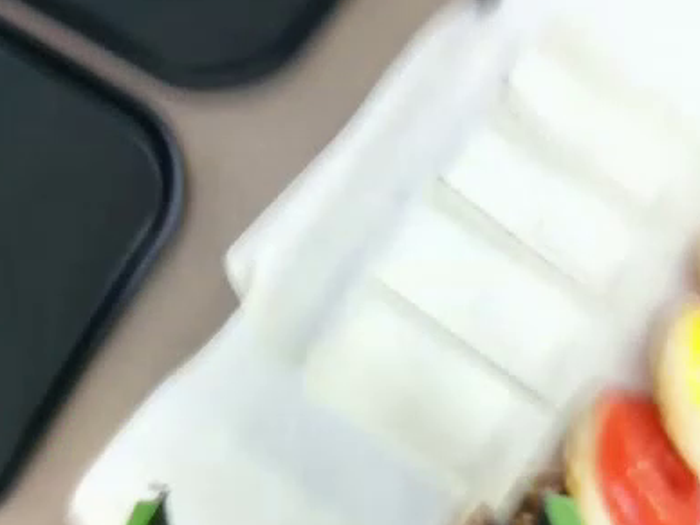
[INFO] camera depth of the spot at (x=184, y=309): 31.2 centimetres
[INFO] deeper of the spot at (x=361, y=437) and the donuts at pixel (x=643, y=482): The spot at (x=361, y=437)
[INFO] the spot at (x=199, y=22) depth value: 32.3 centimetres
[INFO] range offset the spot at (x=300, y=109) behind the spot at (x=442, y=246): 4.4 centimetres
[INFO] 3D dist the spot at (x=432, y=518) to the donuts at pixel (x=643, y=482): 10.1 centimetres
